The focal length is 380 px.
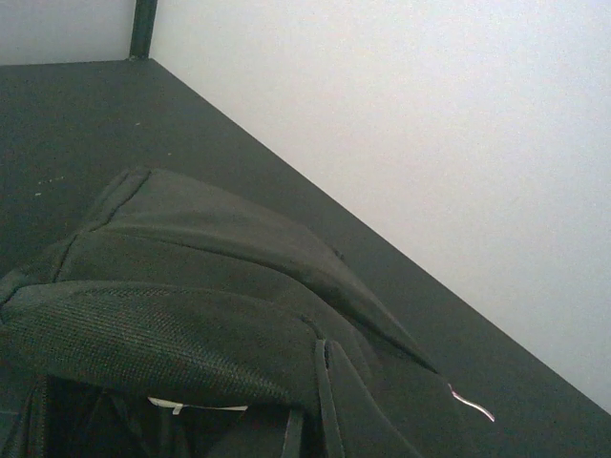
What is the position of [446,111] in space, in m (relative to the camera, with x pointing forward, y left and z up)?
(0.585, -0.228, 0.188)

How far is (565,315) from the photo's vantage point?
1.990ft

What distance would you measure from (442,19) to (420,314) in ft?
1.46

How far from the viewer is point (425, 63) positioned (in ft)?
1.89

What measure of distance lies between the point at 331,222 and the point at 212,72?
420 millimetres

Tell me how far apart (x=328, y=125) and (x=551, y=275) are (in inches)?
17.82

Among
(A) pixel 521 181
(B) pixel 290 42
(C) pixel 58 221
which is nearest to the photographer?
(C) pixel 58 221

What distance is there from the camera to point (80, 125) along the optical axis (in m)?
0.57

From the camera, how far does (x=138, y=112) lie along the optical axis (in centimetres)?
65.8

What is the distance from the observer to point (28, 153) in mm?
487

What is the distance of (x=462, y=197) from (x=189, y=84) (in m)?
0.62

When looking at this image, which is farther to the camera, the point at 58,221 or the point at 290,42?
the point at 290,42

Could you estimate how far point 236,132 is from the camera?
0.75m

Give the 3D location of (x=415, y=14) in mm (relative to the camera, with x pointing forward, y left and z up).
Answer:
(557, -172, 325)

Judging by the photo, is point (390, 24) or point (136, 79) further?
point (136, 79)

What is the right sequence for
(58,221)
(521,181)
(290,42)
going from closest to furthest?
(58,221)
(521,181)
(290,42)

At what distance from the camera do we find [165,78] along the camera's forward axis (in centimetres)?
78.6

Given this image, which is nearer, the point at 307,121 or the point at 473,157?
the point at 473,157

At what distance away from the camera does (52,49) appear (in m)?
0.71

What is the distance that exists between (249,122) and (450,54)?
403 mm

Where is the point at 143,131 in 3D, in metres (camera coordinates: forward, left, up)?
(0.624, 0.265, 0.166)

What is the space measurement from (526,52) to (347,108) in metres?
0.28

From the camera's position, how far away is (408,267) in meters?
0.66
